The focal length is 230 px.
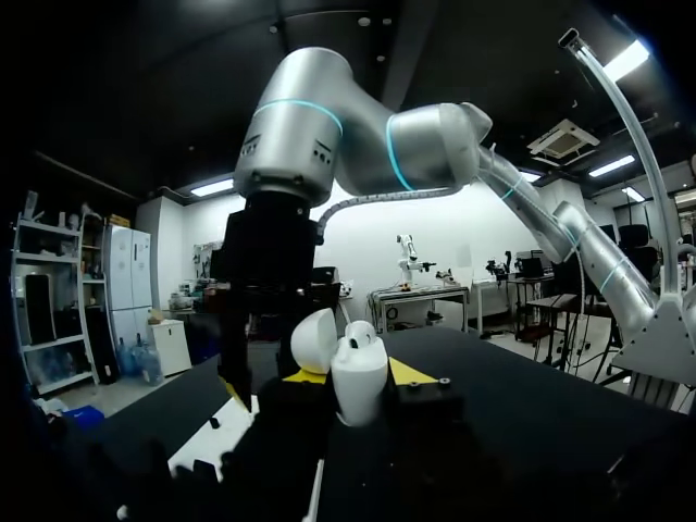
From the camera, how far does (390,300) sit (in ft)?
7.29

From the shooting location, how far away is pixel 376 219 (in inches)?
125.34

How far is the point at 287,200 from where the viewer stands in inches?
6.78

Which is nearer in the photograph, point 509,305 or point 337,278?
point 337,278

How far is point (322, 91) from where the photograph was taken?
0.16 meters

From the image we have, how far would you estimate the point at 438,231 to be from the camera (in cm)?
318.6

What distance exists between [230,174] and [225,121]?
2.719 feet

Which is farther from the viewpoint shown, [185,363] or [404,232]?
[404,232]

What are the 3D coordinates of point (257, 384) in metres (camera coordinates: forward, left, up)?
(0.348, 0.194, -0.200)

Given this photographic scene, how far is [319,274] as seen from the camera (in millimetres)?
2112

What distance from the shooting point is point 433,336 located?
1.938 ft

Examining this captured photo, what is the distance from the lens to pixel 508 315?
10.249 feet

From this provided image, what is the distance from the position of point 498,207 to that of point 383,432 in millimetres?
4000

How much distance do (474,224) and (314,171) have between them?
3.58m

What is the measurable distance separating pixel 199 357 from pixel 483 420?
3070 millimetres

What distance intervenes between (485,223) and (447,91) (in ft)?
6.86

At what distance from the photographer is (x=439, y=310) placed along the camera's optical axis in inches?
120.75

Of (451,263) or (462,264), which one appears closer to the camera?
(462,264)

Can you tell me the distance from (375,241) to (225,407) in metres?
3.00

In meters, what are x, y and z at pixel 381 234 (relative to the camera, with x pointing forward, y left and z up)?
(3.162, -0.237, 0.550)

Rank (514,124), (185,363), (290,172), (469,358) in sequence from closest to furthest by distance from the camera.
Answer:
(290,172)
(469,358)
(185,363)
(514,124)

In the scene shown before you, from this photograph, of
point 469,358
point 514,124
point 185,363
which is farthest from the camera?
point 514,124

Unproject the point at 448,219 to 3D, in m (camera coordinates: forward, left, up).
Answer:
(3.208, -1.264, 0.819)
